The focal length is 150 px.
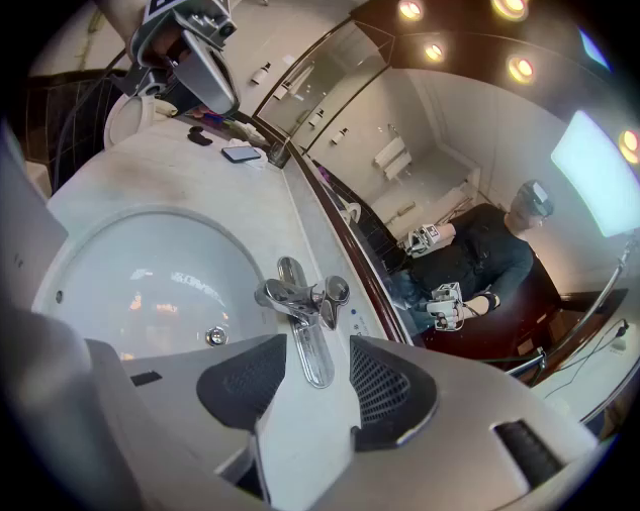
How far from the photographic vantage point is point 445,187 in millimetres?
1263

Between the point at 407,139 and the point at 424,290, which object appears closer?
the point at 424,290

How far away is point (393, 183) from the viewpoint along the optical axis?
159.5 centimetres

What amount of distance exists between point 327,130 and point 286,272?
128.5 cm

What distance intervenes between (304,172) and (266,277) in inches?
18.57

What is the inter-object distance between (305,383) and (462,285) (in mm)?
841

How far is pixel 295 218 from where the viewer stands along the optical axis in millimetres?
504

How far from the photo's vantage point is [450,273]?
2.090 ft

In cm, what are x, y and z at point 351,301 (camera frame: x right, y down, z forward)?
(6.7, 9.8, 31.0)

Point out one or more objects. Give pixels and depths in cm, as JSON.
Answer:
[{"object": "faucet", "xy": [297, 297], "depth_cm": 20.9}]

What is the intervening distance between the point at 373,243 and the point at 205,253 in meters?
1.784

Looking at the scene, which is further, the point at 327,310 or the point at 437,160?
the point at 437,160

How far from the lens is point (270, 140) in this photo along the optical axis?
0.773 meters

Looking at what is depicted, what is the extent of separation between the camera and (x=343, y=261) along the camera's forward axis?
0.346 metres

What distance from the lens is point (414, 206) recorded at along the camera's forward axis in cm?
148.4

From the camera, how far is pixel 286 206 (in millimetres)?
519

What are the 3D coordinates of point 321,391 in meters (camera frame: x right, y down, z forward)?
(0.001, 0.222, 0.195)

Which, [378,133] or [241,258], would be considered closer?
[241,258]
